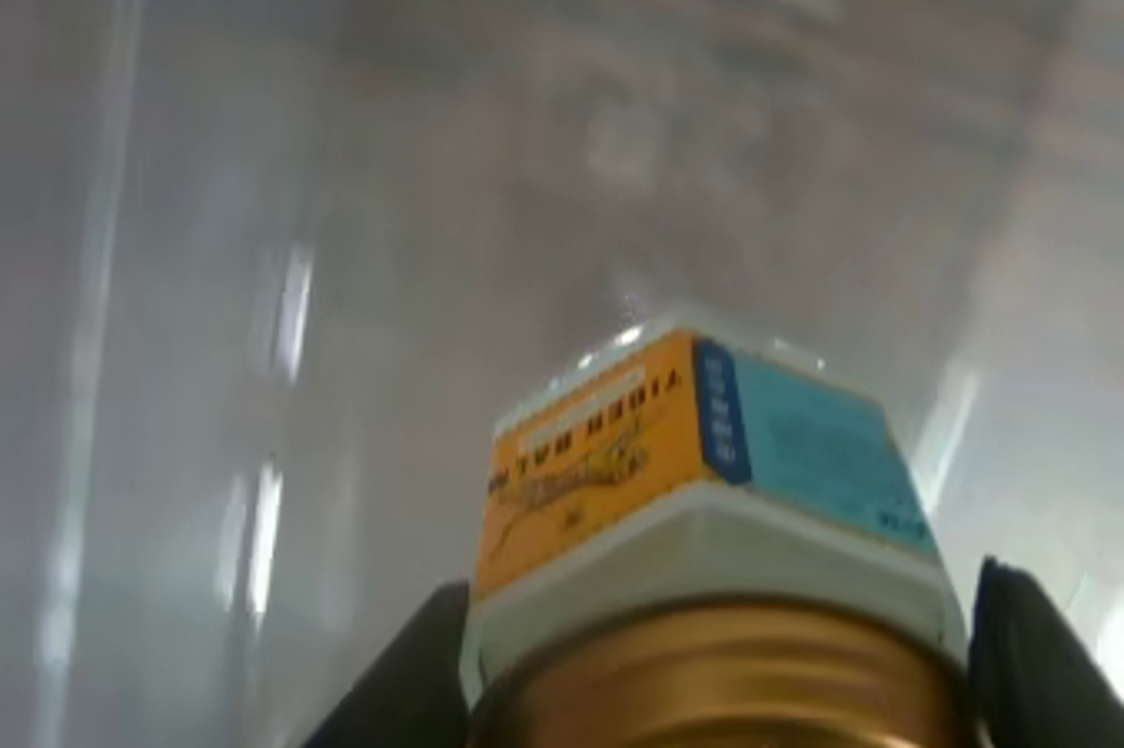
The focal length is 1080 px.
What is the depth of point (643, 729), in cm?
6.8
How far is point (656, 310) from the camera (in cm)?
18.5
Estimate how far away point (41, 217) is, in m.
0.18
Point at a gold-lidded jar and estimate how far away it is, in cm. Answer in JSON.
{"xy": [726, 723], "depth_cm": 6.7}
